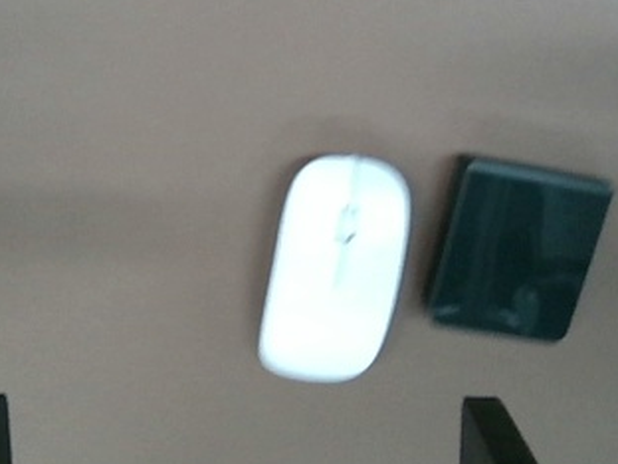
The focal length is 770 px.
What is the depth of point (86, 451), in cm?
39.1
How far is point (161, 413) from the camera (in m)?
0.387
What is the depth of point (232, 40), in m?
0.340
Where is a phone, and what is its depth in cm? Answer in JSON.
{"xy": [519, 248], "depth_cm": 35.6}
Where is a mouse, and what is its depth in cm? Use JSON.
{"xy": [335, 292], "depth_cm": 34.7}
